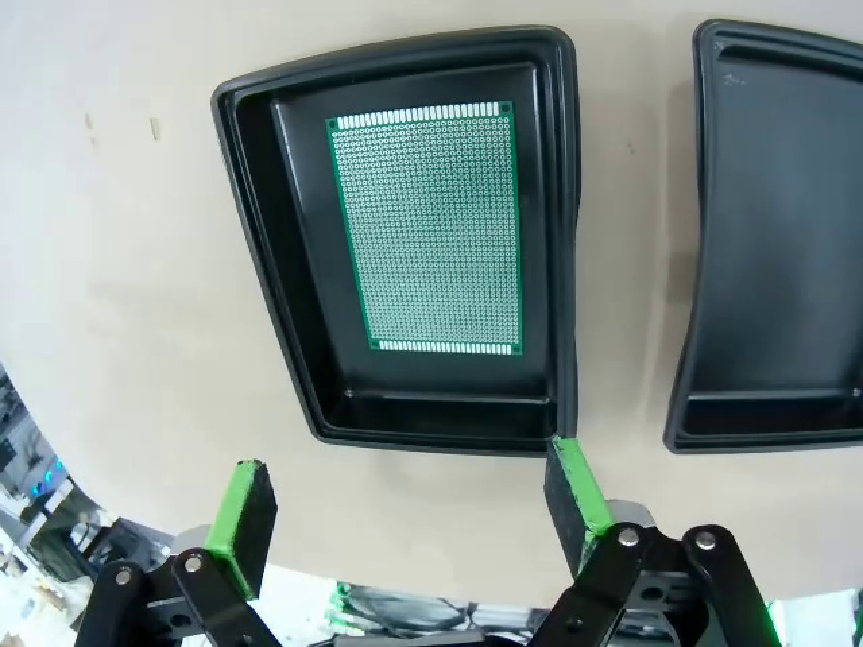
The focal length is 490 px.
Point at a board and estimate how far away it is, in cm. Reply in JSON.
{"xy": [432, 229], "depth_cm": 21.2}
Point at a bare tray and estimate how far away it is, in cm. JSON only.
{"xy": [782, 229], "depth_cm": 17.0}
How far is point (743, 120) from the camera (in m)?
0.152
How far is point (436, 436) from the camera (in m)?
0.245
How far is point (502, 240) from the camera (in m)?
0.207
